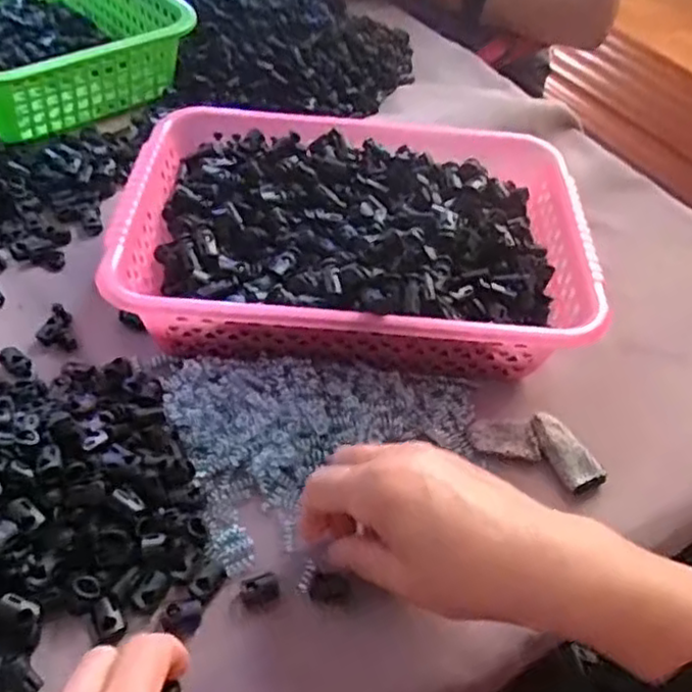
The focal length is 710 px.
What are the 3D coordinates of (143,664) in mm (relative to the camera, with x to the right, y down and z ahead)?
(-82, 128, 287)

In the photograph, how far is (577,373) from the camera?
19.54 inches

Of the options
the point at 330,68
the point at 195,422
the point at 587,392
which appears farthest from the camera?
the point at 330,68

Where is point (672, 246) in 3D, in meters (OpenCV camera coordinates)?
(0.272, -0.083, 0.594)

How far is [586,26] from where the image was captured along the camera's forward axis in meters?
0.917

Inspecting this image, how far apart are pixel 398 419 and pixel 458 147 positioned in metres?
0.258

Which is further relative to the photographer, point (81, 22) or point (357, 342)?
point (81, 22)

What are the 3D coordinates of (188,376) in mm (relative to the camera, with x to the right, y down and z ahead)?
(-99, 19, 449)

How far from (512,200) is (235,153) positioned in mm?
210

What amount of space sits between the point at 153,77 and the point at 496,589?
55.9 cm

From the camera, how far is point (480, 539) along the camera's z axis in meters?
0.309

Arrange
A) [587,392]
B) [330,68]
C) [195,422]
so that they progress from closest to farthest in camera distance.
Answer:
[195,422]
[587,392]
[330,68]

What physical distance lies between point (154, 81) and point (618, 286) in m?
0.453

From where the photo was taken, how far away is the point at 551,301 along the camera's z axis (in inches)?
18.91

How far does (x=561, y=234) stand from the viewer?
1.630ft

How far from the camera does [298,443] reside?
41.9 centimetres

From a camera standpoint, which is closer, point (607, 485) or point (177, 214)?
point (607, 485)

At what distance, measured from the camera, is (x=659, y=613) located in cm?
28.6

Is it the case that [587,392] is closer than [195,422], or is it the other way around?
[195,422]

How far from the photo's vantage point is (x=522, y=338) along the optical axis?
42.4 centimetres

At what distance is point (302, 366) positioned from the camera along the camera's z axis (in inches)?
17.44

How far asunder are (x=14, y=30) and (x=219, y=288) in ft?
1.503

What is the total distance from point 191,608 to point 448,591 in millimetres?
131
